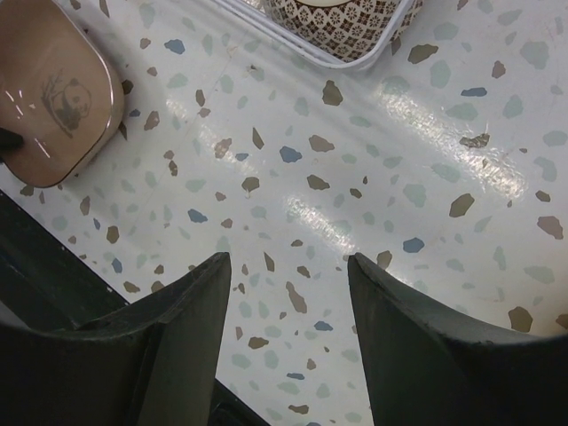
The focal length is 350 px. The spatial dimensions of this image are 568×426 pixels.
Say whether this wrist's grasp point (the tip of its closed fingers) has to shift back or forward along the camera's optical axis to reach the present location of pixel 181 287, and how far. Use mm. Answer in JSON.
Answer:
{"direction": "back", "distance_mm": 47}

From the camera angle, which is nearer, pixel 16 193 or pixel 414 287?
pixel 414 287

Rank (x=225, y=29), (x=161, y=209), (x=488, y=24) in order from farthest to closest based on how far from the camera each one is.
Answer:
(x=161, y=209) > (x=225, y=29) > (x=488, y=24)

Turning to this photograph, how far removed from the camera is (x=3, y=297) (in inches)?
15.37

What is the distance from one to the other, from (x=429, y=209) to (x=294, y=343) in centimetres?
16.5

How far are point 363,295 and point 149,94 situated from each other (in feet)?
0.90

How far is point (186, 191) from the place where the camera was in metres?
0.32

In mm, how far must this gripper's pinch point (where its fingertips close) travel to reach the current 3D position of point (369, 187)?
145

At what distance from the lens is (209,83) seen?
0.29m

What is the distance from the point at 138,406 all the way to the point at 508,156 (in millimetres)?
268

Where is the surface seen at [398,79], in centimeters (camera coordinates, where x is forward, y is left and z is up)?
(25.4, -7.9, 10.2)

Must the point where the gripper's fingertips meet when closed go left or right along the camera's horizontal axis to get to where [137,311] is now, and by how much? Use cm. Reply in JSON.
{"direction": "left", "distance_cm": 3.6}

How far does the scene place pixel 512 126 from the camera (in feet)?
0.79

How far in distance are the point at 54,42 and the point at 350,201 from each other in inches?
11.99

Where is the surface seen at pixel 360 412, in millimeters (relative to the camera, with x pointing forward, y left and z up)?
(309, -62, -173)

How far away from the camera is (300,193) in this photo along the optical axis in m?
0.29

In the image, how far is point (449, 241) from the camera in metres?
0.27

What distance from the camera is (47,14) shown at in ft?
1.00

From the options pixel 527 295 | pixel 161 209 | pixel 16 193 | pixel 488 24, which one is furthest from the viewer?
pixel 16 193

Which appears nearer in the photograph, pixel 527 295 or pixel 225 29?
pixel 527 295

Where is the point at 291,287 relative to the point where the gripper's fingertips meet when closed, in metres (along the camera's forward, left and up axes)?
(0.156, -0.002, -0.042)

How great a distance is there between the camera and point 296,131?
28.0 cm

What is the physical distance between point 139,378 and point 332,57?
8.74 inches

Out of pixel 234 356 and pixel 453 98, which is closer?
pixel 453 98

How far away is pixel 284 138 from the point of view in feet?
0.93

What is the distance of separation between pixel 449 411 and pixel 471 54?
252mm

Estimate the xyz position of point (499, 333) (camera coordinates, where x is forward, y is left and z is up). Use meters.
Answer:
(0.066, -0.040, -0.022)
